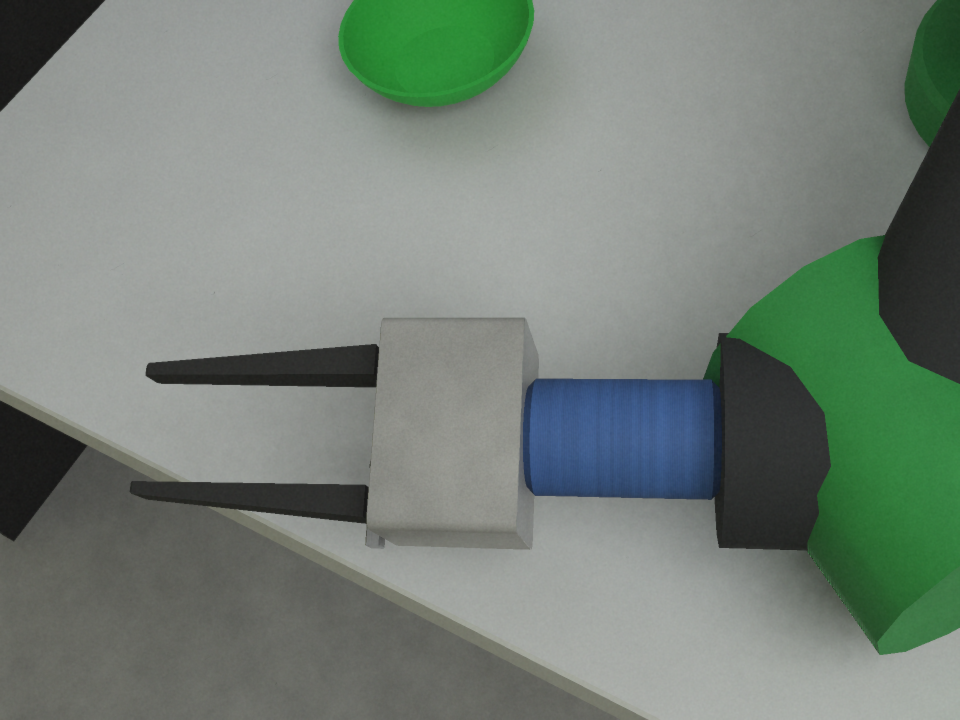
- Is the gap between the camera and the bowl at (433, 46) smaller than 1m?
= yes
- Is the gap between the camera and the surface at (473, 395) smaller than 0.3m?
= no
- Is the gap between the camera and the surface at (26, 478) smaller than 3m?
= yes
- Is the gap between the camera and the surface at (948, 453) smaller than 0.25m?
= no
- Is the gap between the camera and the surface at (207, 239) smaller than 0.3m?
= no
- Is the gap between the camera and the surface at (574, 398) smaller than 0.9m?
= yes
